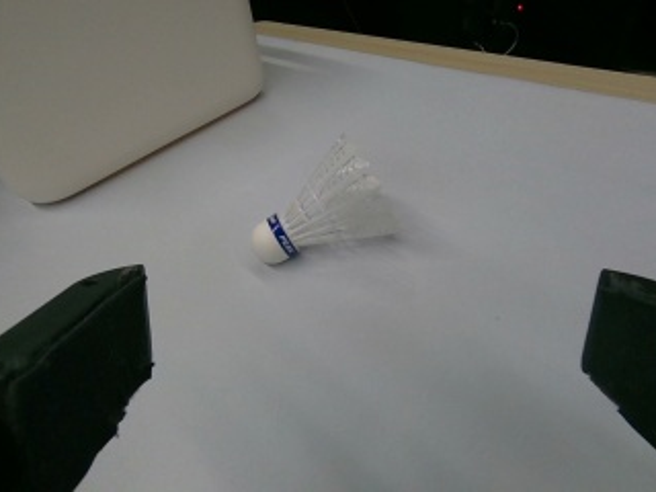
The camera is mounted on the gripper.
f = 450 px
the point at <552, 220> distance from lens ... 24.8 cm
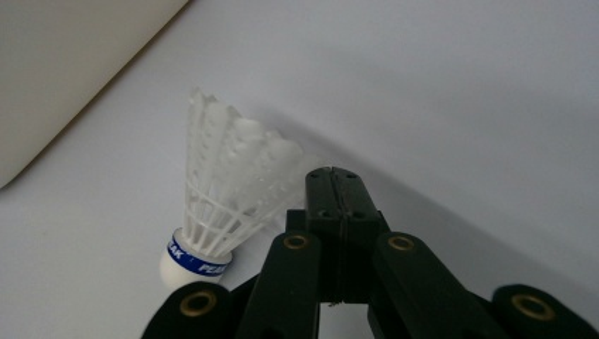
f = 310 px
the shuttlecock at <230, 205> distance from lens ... 12.2 cm
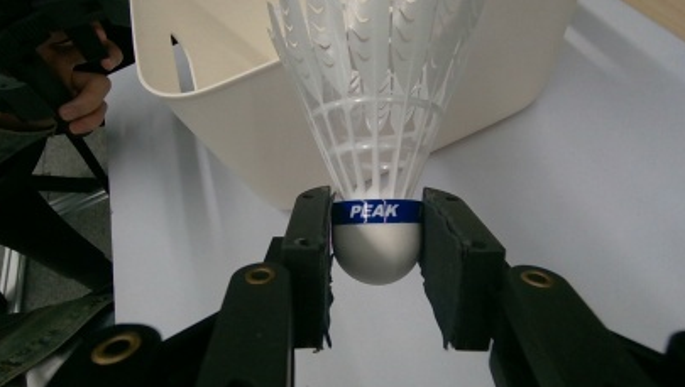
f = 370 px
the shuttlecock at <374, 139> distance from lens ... 8.5 cm
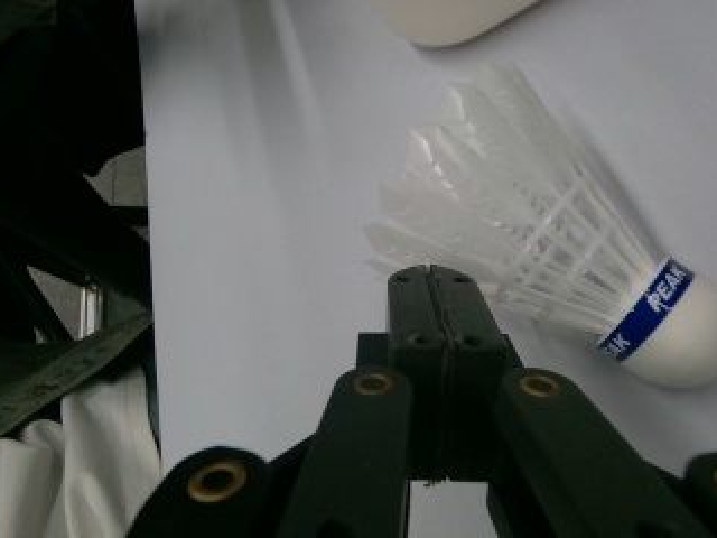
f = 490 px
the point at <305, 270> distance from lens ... 18.3 cm
